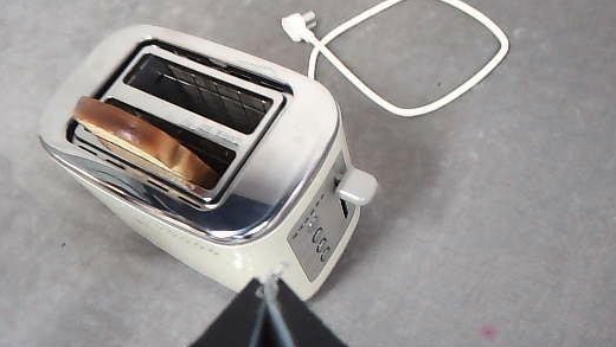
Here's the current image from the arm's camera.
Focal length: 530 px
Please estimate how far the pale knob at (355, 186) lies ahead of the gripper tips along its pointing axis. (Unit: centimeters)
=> 26.4
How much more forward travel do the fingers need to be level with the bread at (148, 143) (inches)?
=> 8.8
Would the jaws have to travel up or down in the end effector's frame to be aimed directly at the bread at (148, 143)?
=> down
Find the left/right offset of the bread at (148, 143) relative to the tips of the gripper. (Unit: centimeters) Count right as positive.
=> -8.2
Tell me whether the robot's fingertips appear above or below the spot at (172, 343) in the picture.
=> above
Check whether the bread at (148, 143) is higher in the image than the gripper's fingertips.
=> yes
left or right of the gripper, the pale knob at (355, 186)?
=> right
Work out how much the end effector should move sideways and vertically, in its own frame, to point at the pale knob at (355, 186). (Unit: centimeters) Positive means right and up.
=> 6.4, -7.5
